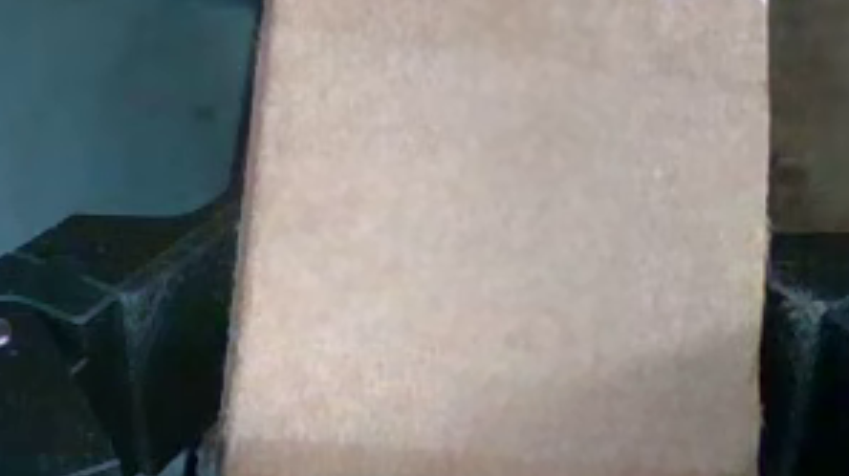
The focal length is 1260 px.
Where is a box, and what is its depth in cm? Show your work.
Position in the image: (489, 400)
Edges: (260, 63), (768, 85)
Apparent size = √((768 − 260)² + (85 − 63)²) = 508 px
Real size ≈ 4.9 cm
Distance from the camera = focal length × real size ÷ apparent size = 1260 × 4.9 ÷ 508 = 12.2 cm
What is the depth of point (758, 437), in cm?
12.3
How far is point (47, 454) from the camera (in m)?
0.093
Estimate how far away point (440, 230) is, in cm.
11.8
